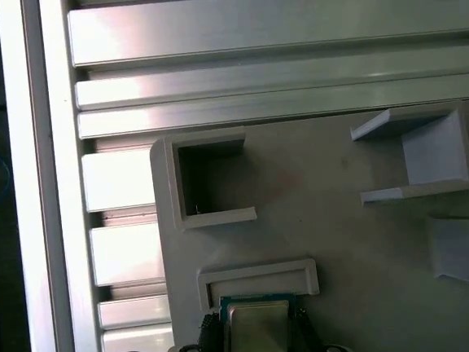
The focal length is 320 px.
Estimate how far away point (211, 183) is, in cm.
16.5
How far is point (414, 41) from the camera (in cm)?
18.1
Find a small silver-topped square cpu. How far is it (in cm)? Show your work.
Position in the image: (258, 325)
Edge pixels: (228, 336), (288, 336)
Apparent size = 288 - 228 = 60 px
Real size ~ 2.7 cm
Depth = focal length * real size / apparent size = 320 * 2.7 / 60 = 14.4 cm
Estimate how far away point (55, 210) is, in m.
0.168
